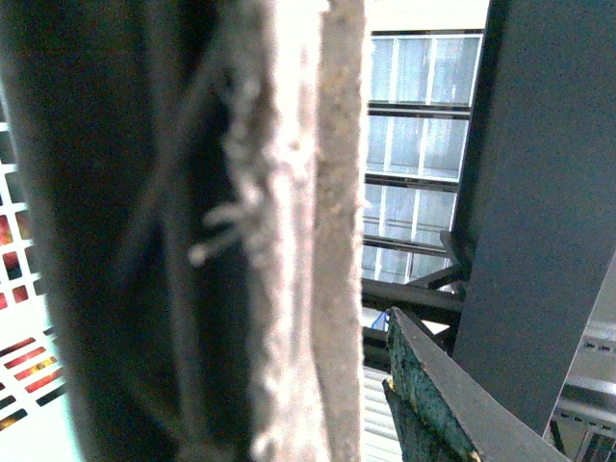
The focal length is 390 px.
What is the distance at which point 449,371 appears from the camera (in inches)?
2.95

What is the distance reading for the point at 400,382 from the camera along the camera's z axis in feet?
0.281

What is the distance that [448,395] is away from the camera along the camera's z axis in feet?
0.226

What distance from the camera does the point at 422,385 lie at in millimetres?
76

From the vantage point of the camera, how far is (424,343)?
0.273 feet

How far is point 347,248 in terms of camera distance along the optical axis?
7.9 cm

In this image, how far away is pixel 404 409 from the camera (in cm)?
8.4

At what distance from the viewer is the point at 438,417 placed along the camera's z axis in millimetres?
70
